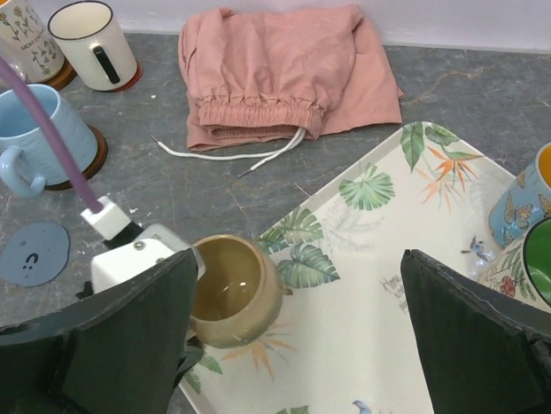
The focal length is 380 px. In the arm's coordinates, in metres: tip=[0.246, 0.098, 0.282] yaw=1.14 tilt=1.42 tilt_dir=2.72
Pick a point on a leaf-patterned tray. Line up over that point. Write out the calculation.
Leaf-patterned tray: at (328, 372)
Where the gripper would land: (308, 366)
Error right in the picture: about 0.019 m
Error up in the picture: about -0.006 m
Picture right, in the arm's axes = (cos(yaw), sin(yaw)) = (cos(1.14), sin(1.14)) = (0.418, 0.909)
Picture up, in the arm's axes = (-sin(yaw), cos(yaw)) = (-0.909, 0.418)
Move = error right * picture right + error up * picture up = 0.019 * (0.418, 0.909) + (-0.006) * (-0.909, 0.418) = (0.013, 0.015) m
Goal = tip + move = (0.246, 0.098) + (0.013, 0.015) = (0.259, 0.113) m
Distance to move = sqrt(0.013^2 + 0.015^2) = 0.01985 m
Lined up already (within 0.02 m)? 0.01985 < 0.02, so yes
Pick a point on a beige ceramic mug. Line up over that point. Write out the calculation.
Beige ceramic mug: at (239, 288)
Where the gripper would land: (308, 366)
Error right in the picture: about -0.073 m
Error up in the picture: about 0.075 m
Picture right, in the arm's axes = (cos(yaw), sin(yaw)) = (cos(1.14), sin(1.14)) = (0.418, 0.909)
Picture up, in the arm's axes = (-sin(yaw), cos(yaw)) = (-0.909, 0.418)
Move = error right * picture right + error up * picture up = -0.073 * (0.418, 0.909) + 0.075 * (-0.909, 0.418) = (-0.099, -0.035) m
Goal = tip + move = (0.246, 0.098) + (-0.099, -0.035) = (0.147, 0.063) m
Distance to move = sqrt((-0.099)^2 + (-0.035)^2) = 0.105 m
Lined up already (within 0.02 m)? 0.105 >= 0.02, so no
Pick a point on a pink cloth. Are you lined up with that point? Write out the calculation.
Pink cloth: at (286, 71)
Where the gripper would land: (308, 366)
Error right in the picture: about -0.025 m
Error up in the picture: about 0.355 m
Picture right, in the arm's axes = (cos(yaw), sin(yaw)) = (cos(1.14), sin(1.14)) = (0.418, 0.909)
Picture up, in the arm's axes = (-sin(yaw), cos(yaw)) = (-0.909, 0.418)
Move = error right * picture right + error up * picture up = -0.025 * (0.418, 0.909) + 0.355 * (-0.909, 0.418) = (-0.333, 0.126) m
Goal = tip + move = (0.246, 0.098) + (-0.333, 0.126) = (-0.087, 0.224) m
Distance to move = sqrt((-0.333)^2 + 0.126^2) = 0.356 m
Lined up (within 0.02 m)? 0.356 >= 0.02, so no
